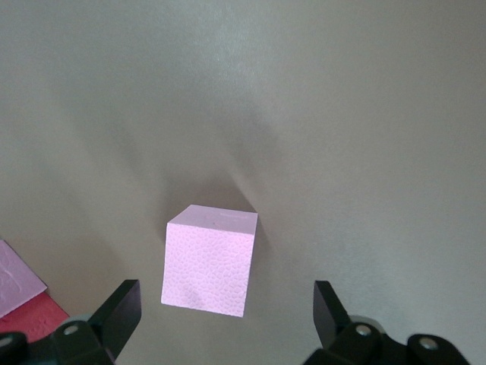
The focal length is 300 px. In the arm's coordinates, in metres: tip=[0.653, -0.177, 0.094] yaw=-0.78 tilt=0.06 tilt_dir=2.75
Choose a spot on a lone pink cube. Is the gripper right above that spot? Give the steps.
Lone pink cube: at (206, 261)
Where the gripper would land: (233, 270)
Error right in the picture: about -0.018 m
Error up in the picture: about 0.006 m
Picture right, in the arm's axes = (cos(yaw), sin(yaw)) = (cos(-0.78), sin(-0.78)) = (0.711, -0.703)
Picture up, in the arm's axes = (-sin(yaw), cos(yaw)) = (0.703, 0.711)
Move = error right * picture right + error up * picture up = -0.018 * (0.711, -0.703) + 0.006 * (0.703, 0.711) = (-0.009, 0.017) m
Target = tip + move = (0.653, -0.177) + (-0.009, 0.017) = (0.644, -0.160) m
Length of the move = sqrt((-0.009)^2 + 0.017^2) = 0.019 m
Lined up (within 0.02 m)? 0.019 < 0.02, so yes
